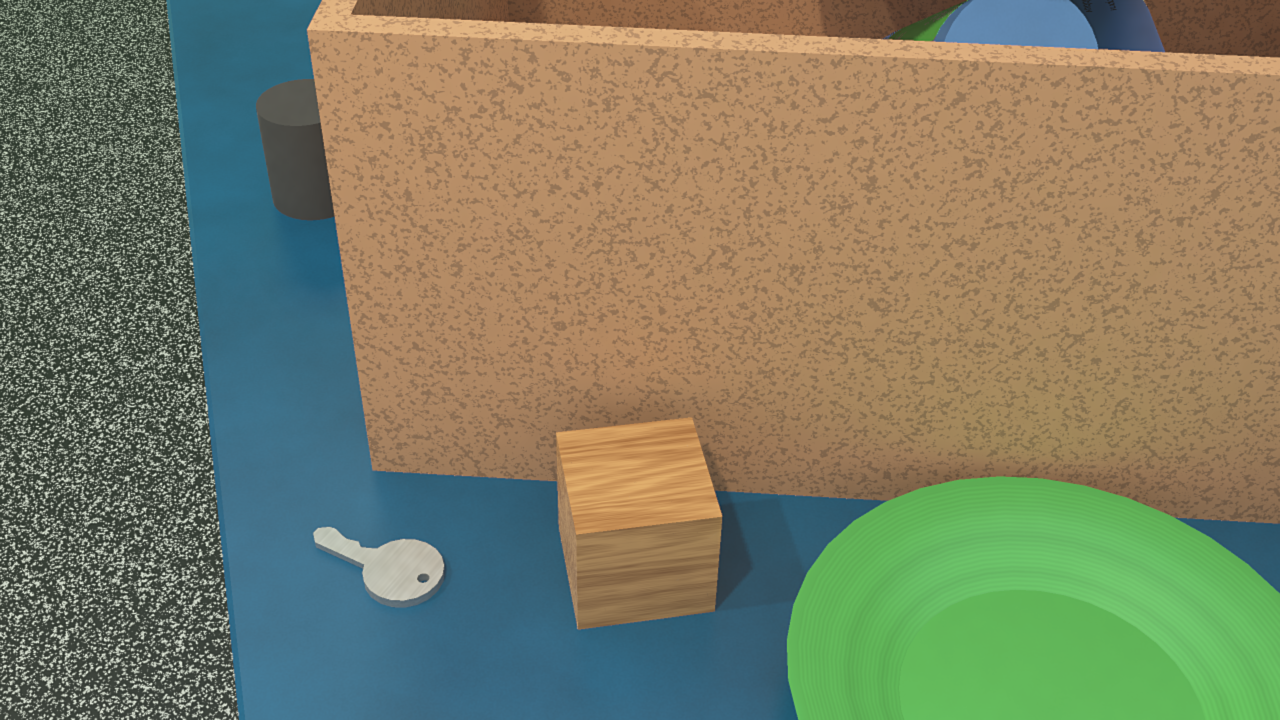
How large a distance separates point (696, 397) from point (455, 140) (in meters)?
0.119

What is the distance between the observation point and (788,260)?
16.89 inches

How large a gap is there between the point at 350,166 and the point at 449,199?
0.030 meters

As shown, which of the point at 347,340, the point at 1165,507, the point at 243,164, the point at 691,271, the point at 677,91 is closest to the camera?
the point at 677,91

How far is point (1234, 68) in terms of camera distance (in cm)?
38.1

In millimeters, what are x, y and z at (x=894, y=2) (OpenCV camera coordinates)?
(122, -172, 684)

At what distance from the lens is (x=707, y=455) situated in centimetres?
48.4

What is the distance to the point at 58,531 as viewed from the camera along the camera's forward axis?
4.663 feet

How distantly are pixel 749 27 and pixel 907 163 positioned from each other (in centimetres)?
31.3

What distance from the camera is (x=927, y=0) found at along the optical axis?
0.682 m

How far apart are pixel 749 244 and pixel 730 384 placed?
2.22 inches

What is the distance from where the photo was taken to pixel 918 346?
44.7 centimetres

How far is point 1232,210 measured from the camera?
1.337 feet

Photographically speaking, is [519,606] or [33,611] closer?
[519,606]

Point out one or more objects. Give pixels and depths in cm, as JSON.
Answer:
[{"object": "key", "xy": [389, 567], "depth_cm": 46.1}]

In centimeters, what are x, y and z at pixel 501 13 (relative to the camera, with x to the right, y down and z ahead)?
(-6.6, -16.5, 67.8)

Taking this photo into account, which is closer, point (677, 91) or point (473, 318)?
point (677, 91)

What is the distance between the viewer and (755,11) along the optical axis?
69.2cm
